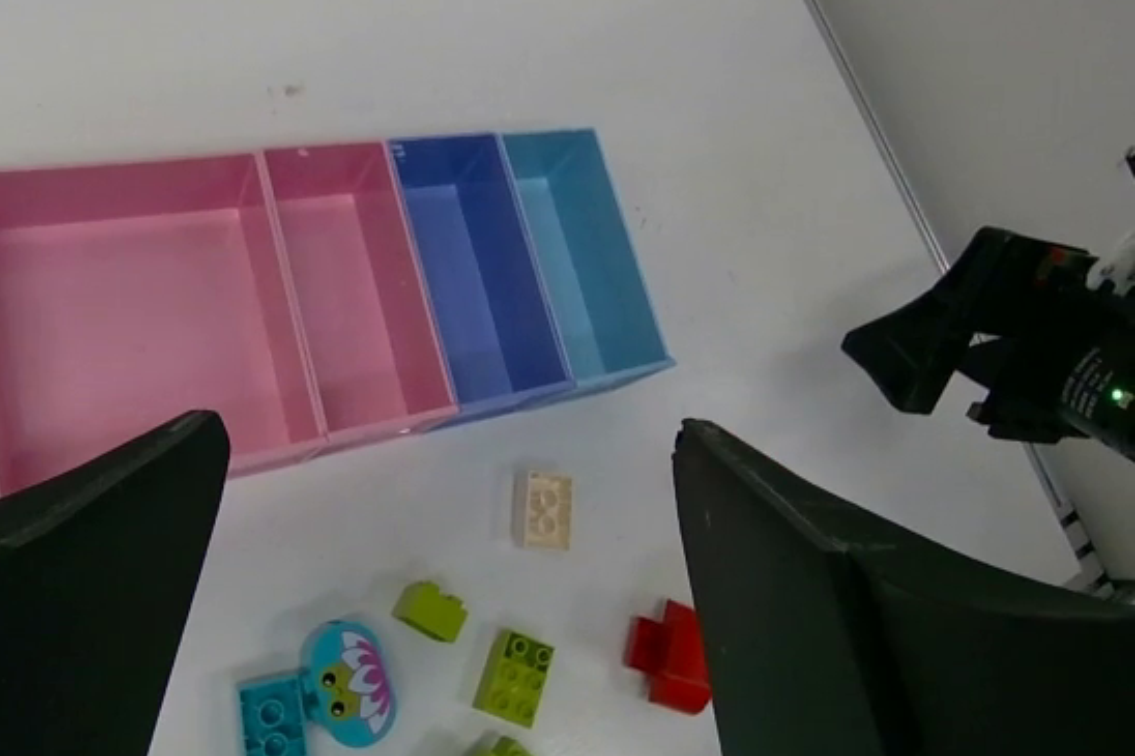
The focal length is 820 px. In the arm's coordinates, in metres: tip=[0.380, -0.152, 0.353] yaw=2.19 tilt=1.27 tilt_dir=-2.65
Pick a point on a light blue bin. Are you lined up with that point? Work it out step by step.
Light blue bin: at (607, 326)
Going straight down, the gripper lands at: (232, 573)
Error right in the picture ~ 0.228 m
Error up in the picture ~ 0.169 m
Picture right, in the arm's axes = (cos(yaw), sin(yaw)) = (cos(2.19), sin(2.19)) = (-0.580, 0.814)
Picture up, in the arm's axes = (-sin(yaw), cos(yaw)) = (-0.814, -0.580)
Move = error right * picture right + error up * picture up = 0.228 * (-0.580, 0.814) + 0.169 * (-0.814, -0.580) = (-0.270, 0.088) m
New position = tip + move = (0.380, -0.152) + (-0.270, 0.088) = (0.110, -0.064) m
Length of the move = sqrt((-0.270)**2 + 0.088**2) = 0.284 m
Lined up (within 0.02 m)? 0.284 >= 0.02, so no
